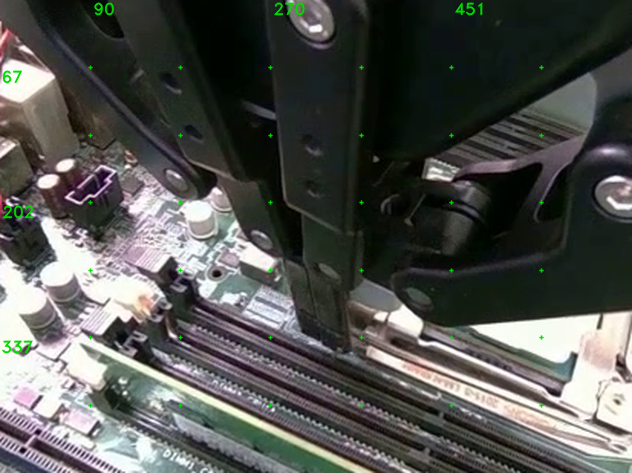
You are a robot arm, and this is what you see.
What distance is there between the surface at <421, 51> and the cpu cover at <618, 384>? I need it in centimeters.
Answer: 12.1 cm.
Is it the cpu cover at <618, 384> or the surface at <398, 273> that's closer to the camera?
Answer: The surface at <398, 273>.
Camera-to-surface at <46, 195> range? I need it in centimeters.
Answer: 18.0 cm.
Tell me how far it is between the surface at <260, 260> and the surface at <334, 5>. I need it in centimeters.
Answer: 11.5 cm.
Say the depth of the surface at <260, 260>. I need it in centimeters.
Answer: 17.2 cm.
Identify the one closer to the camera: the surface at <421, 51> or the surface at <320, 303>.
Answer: The surface at <421, 51>.
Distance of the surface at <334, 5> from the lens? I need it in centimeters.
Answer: 6.3 cm.
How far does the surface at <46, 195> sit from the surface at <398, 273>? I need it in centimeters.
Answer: 11.4 cm.
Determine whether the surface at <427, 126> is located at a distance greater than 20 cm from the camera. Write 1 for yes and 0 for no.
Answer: 0
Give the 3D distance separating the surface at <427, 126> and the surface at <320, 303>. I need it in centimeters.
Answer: 7.3 cm.
